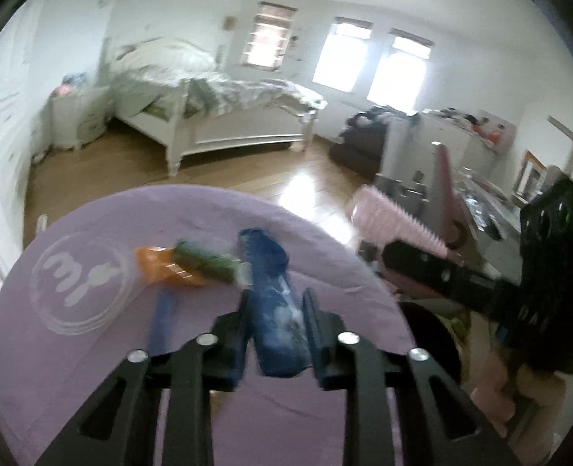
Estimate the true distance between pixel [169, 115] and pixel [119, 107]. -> about 50.8 in
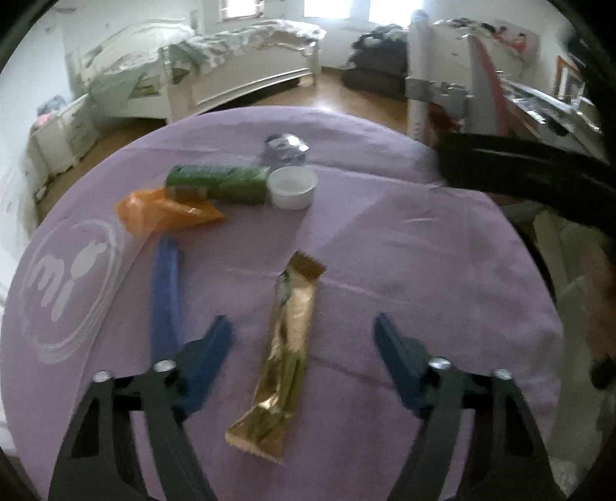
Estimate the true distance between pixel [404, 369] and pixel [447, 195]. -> about 7.2 in
